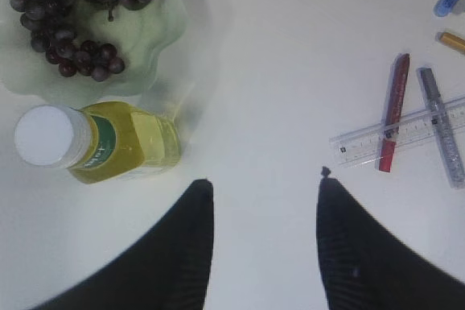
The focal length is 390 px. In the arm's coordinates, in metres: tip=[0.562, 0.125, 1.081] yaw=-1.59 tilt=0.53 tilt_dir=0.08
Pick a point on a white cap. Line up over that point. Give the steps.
White cap: pixel (52, 134)
Spot straight below the gripper: (277, 178)
Gap right in the image ≈ -0.136 m
Gap up in the image ≈ 0.030 m
Image right, in the arm's axes = (cos(yaw), sin(yaw)) = (cos(-1.59), sin(-1.59)) = (-0.019, -1.000)
Image up, in the arm's axes = (-sin(yaw), cos(yaw)) = (1.000, -0.019)
Move = gap right × image right + gap up × image up = -0.136 × (-0.019, -1.000) + 0.030 × (1.000, -0.019) = (0.033, 0.135) m
New position = tip + move = (0.562, 0.125) + (0.033, 0.135) = (0.595, 0.260) m
Length of the move = √(0.033² + 0.135²) = 0.139 m
Already lined up (within 0.02 m)? 0.139 ≥ 0.02, so no
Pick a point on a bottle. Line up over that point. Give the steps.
Bottle: pixel (108, 140)
Spot straight below the gripper: (277, 178)
Gap right in the image ≈ -0.121 m
Gap up in the image ≈ 0.030 m
Image right, in the arm's axes = (cos(yaw), sin(yaw)) = (cos(-1.59), sin(-1.59)) = (-0.019, -1.000)
Image up, in the arm's axes = (-sin(yaw), cos(yaw)) = (1.000, -0.019)
Move = gap right × image right + gap up × image up = -0.121 × (-0.019, -1.000) + 0.030 × (1.000, -0.019) = (0.032, 0.120) m
New position = tip + move = (0.562, 0.125) + (0.032, 0.120) = (0.594, 0.245) m
Length of the move = √(0.032² + 0.120²) = 0.124 m
Already lined up (within 0.02 m)? 0.124 ≥ 0.02, so no
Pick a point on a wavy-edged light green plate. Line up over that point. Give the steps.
Wavy-edged light green plate: pixel (141, 32)
Spot straight below the gripper: (277, 178)
Gap right in the image ≈ -0.160 m
Gap up in the image ≈ 0.167 m
Image right, in the arm's axes = (cos(yaw), sin(yaw)) = (cos(-1.59), sin(-1.59)) = (-0.019, -1.000)
Image up, in the arm's axes = (-sin(yaw), cos(yaw)) = (1.000, -0.019)
Move = gap right × image right + gap up × image up = -0.160 × (-0.019, -1.000) + 0.167 × (1.000, -0.019) = (0.170, 0.157) m
New position = tip + move = (0.562, 0.125) + (0.170, 0.157) = (0.732, 0.282) m
Length of the move = √(0.170² + 0.157²) = 0.231 m
Already lined up (within 0.02 m)? 0.231 ≥ 0.02, so no
